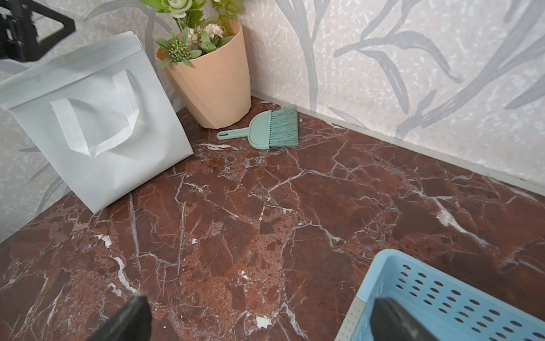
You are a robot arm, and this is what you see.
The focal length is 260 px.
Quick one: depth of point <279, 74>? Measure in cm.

65.0cm

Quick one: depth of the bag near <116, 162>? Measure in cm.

49.3cm

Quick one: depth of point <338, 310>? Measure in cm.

34.4cm

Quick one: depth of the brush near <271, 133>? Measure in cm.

57.6cm

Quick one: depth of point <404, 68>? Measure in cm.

44.5cm

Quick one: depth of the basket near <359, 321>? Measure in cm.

27.0cm

